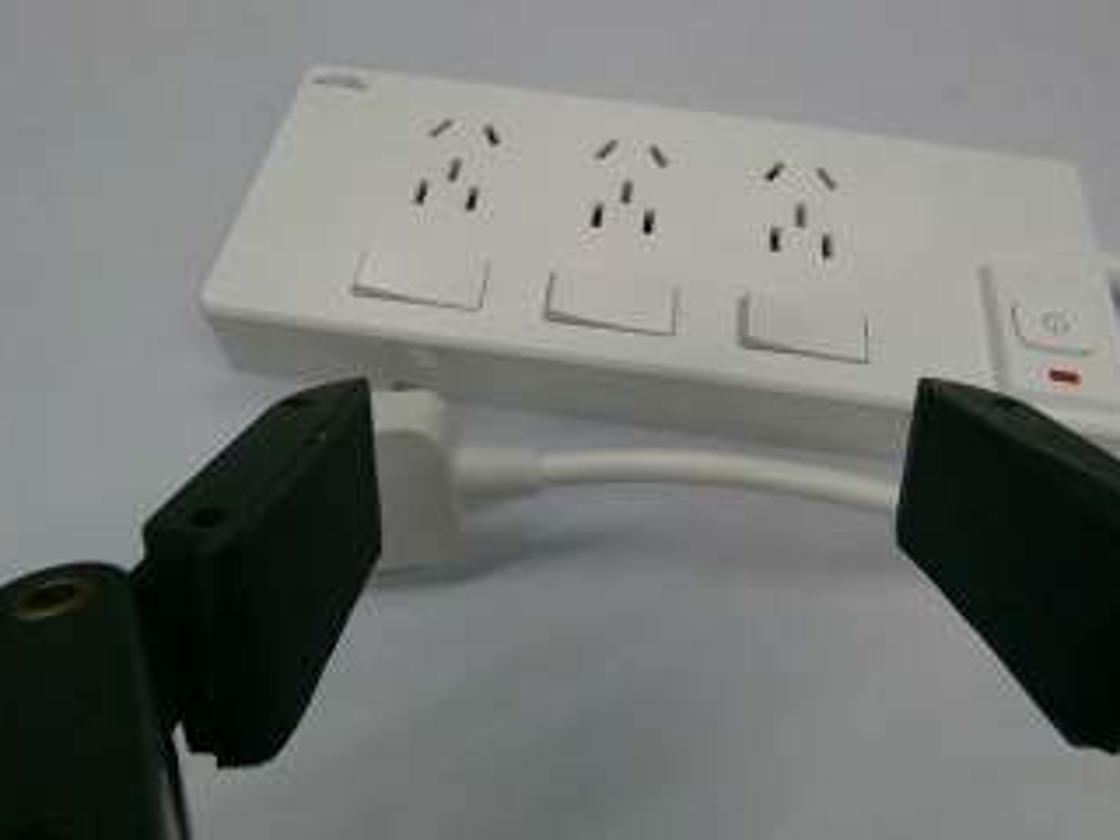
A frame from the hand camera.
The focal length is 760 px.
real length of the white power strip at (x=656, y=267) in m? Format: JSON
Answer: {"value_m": 0.208}
